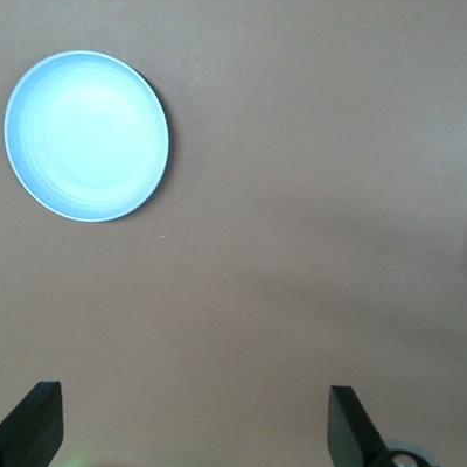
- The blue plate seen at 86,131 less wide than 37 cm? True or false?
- true
